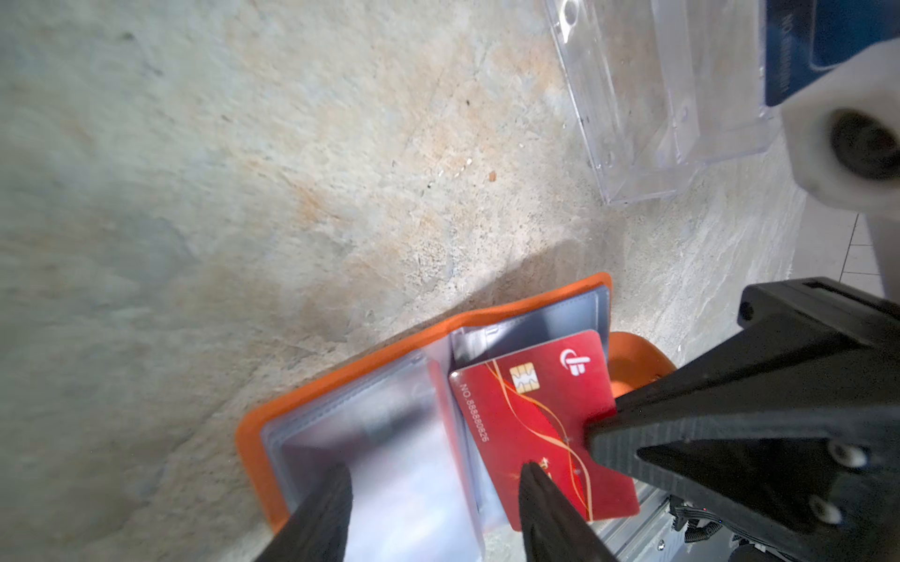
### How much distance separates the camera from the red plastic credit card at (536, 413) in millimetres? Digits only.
117

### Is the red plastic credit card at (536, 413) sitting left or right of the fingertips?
right

